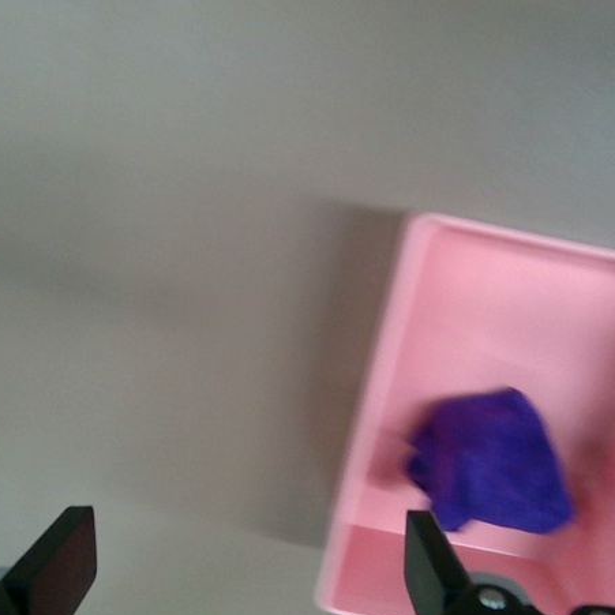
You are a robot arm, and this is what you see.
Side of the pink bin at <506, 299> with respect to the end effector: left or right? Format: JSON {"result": "right"}
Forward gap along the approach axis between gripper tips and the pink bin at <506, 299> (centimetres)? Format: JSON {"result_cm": 27.0}
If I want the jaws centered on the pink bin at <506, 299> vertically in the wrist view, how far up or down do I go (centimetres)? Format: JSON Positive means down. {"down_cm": -5.3}
